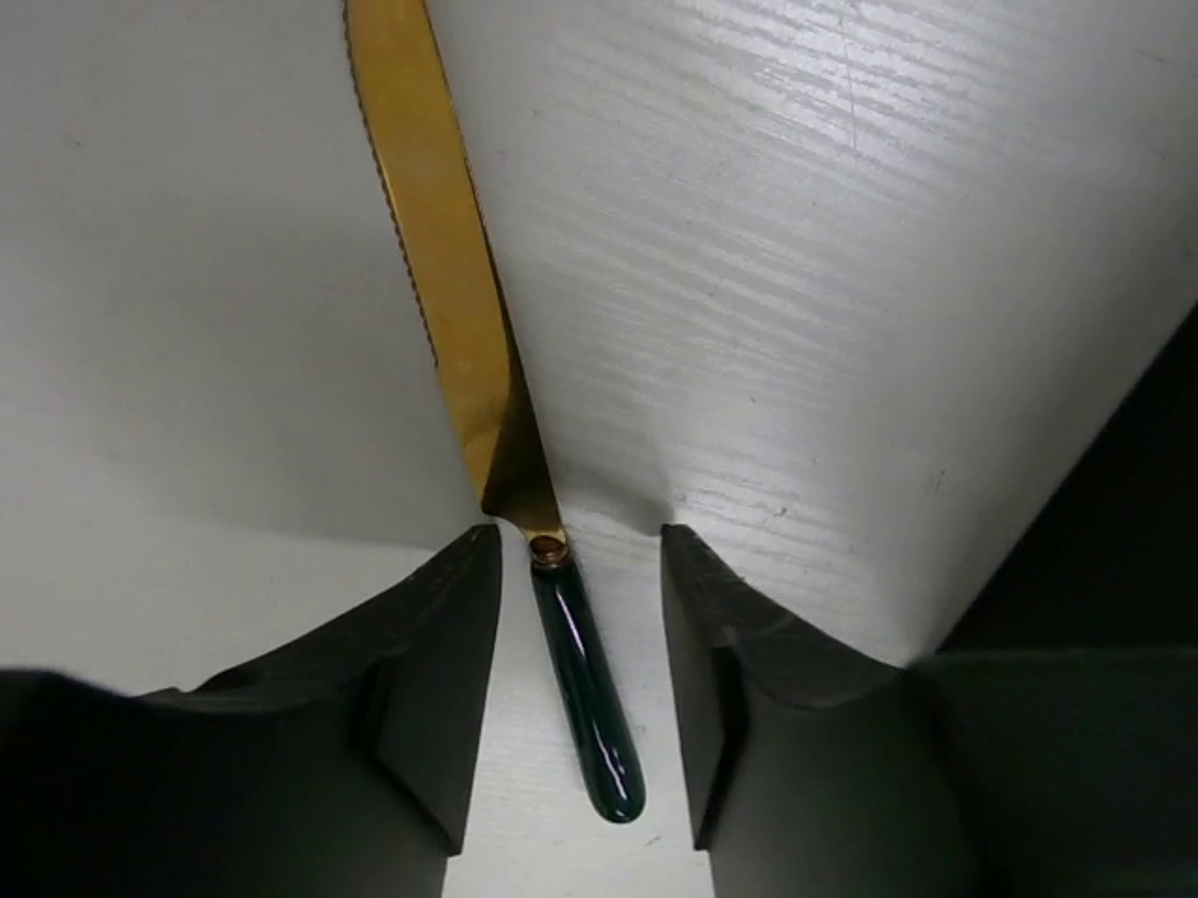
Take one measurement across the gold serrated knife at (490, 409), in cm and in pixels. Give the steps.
Actual size ≈ 1.4 cm
Edge pixels: (454, 419), (528, 399)
Apparent size = √((528 − 454)² + (419 − 399)²) = 77 px
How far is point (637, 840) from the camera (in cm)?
20.3
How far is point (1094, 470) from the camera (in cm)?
15.4
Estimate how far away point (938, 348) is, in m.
0.14
